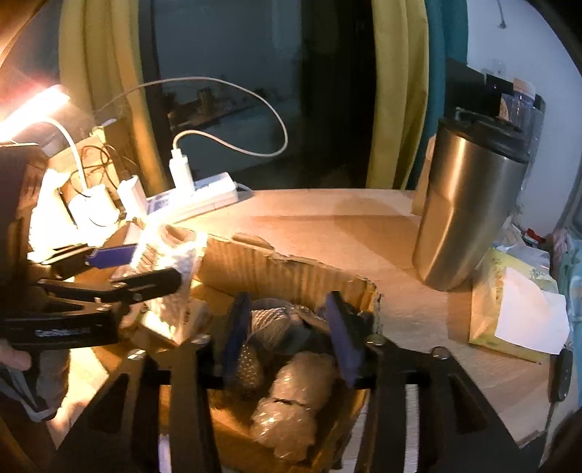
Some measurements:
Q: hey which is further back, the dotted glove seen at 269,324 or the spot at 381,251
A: The farther one is the spot at 381,251.
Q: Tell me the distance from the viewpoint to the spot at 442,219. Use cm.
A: 15.6 centimeters.
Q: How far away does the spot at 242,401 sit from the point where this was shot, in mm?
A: The depth is 131 millimeters.
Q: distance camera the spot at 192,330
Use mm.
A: Depth: 161 millimeters.
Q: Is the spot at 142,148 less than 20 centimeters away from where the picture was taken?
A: no
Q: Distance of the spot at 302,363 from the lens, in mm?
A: Approximately 109 millimeters.
